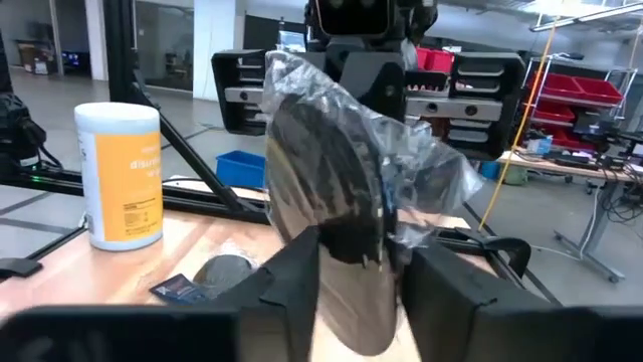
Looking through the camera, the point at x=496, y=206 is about 11.4 feet away.
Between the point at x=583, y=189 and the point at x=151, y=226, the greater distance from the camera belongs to the point at x=583, y=189.
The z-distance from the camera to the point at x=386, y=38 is 0.7 feet.
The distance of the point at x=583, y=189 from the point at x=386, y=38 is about 18.2 feet.
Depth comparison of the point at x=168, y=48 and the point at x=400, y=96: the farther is the point at x=168, y=48.
